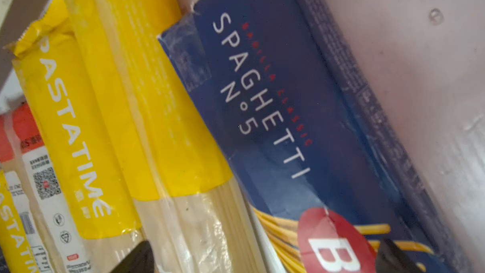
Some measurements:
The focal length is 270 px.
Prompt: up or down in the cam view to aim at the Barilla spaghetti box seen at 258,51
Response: That's a move up.

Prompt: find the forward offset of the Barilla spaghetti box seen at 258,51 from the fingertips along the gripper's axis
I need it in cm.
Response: Approx. 4.0 cm.

